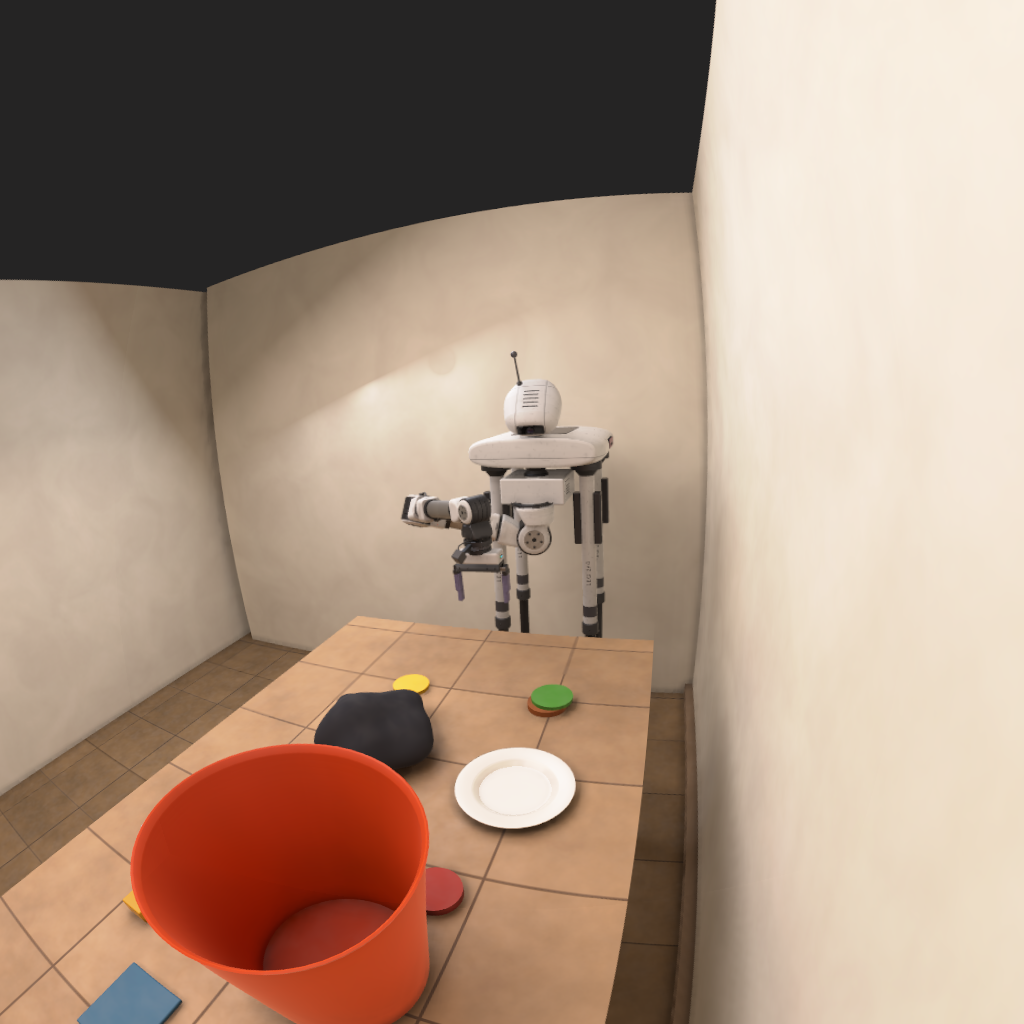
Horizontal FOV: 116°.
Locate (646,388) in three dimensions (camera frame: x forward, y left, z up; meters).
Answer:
(2.055, -0.571, 0.524)

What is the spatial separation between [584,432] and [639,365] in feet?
2.006

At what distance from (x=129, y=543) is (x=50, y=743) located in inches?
47.51

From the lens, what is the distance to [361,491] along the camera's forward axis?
2558mm

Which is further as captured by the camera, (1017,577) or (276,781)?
(276,781)

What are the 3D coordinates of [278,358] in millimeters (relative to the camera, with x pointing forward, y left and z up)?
(2520, 1297, 853)

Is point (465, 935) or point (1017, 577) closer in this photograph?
point (1017, 577)

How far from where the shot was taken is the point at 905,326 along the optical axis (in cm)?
31.8

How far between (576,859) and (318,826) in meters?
0.396

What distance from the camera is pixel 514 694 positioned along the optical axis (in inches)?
45.41

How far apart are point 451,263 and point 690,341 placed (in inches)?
44.71

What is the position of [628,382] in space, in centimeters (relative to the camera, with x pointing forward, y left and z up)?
(207.0, -49.6, 55.2)

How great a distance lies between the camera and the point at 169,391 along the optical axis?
8.166ft

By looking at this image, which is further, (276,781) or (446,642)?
(446,642)

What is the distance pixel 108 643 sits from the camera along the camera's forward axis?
2070 mm

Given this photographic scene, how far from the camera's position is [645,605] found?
2.283 meters

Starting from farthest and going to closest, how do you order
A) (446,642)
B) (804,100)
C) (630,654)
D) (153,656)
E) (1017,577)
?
(153,656) → (446,642) → (630,654) → (804,100) → (1017,577)

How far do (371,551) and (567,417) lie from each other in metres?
1.257

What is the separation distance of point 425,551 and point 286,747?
6.543 feet

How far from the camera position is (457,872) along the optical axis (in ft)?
2.118

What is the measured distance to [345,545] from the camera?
2.670 meters

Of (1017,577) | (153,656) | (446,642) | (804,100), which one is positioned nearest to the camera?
(1017,577)

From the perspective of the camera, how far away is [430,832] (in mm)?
732
